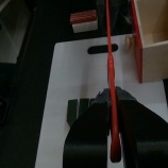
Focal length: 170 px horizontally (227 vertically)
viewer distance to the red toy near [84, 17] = 433 mm
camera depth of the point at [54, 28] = 494 mm
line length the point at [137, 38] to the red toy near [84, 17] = 176 mm
